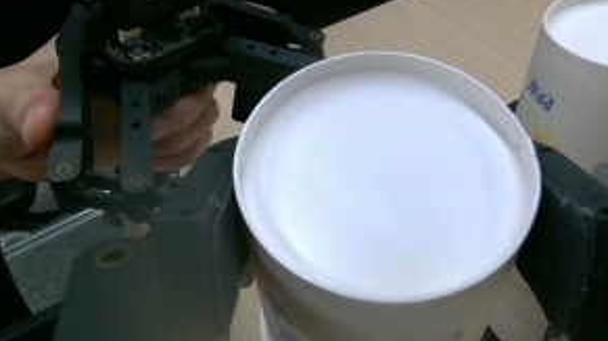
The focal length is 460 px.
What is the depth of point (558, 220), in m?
0.079
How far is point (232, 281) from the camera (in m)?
0.080
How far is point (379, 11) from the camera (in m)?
0.548
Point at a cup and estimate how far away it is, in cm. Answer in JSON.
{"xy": [389, 176], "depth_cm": 8.2}
